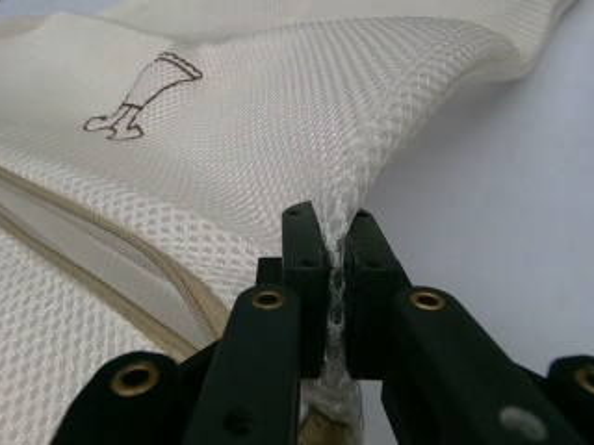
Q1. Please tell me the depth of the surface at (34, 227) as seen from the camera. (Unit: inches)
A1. 7.0

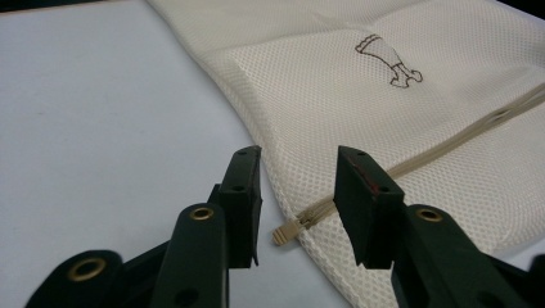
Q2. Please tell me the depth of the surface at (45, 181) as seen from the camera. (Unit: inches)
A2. 7.1

